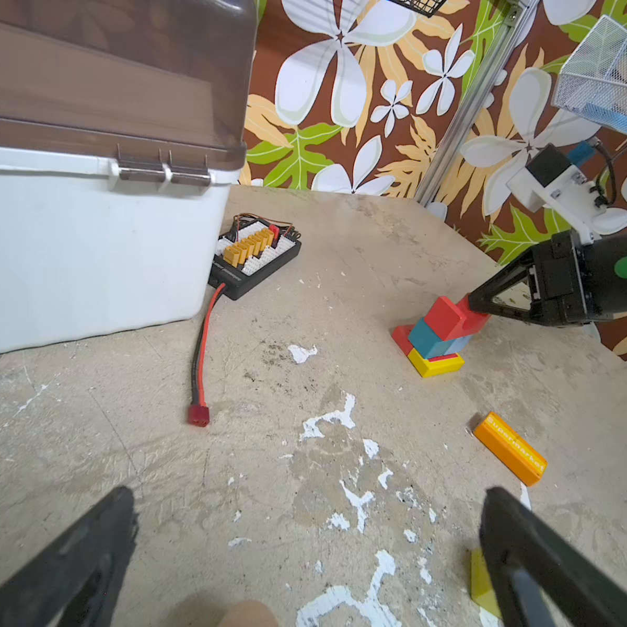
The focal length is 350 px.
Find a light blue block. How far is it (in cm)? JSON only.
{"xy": [423, 338], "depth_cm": 35.8}
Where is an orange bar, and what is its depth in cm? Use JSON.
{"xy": [527, 464], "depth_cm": 30.0}
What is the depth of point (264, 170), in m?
0.608
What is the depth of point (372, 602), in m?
0.199
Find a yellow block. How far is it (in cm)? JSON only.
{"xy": [448, 364], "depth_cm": 36.5}
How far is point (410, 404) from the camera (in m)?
0.326
